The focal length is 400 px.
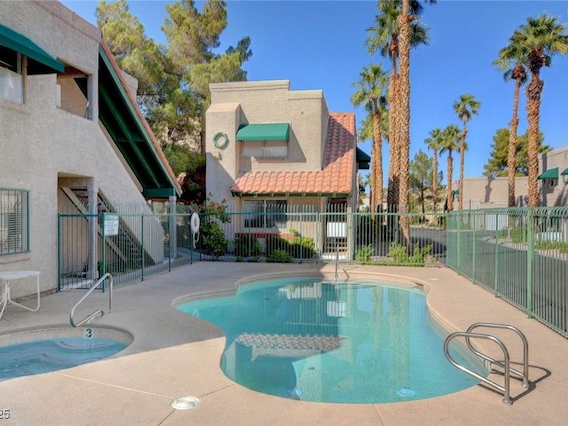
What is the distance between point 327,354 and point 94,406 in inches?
169

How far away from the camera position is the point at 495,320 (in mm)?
8159

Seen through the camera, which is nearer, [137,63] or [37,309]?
[37,309]

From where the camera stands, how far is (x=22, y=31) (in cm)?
945

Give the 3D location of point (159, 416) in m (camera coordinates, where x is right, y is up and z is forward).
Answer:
(-1.30, -2.12, 4.16)

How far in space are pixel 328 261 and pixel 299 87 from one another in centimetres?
986

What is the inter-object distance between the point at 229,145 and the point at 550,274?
16.0m

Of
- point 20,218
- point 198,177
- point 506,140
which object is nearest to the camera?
point 20,218

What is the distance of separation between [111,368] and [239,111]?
17463mm

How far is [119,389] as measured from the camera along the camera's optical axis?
4764mm

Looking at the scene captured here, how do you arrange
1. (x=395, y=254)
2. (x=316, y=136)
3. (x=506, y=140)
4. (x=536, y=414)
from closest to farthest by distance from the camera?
(x=536, y=414) < (x=395, y=254) < (x=316, y=136) < (x=506, y=140)

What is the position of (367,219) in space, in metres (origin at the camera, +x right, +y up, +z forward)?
(4.11, -0.32, 19.93)

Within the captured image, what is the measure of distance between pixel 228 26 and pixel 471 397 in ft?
100

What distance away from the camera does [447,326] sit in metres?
8.17

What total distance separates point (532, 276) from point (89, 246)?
37.3 ft

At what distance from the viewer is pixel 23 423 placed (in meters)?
3.98

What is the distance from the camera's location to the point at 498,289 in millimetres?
10389

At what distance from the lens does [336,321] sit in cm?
996

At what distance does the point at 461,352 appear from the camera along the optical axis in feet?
24.1

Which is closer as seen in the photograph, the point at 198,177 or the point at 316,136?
the point at 316,136

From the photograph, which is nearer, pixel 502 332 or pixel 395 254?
pixel 502 332

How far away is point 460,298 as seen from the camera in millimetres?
10386

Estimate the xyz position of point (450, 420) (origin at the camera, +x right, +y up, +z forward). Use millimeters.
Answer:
(1724, -2150, 4217)
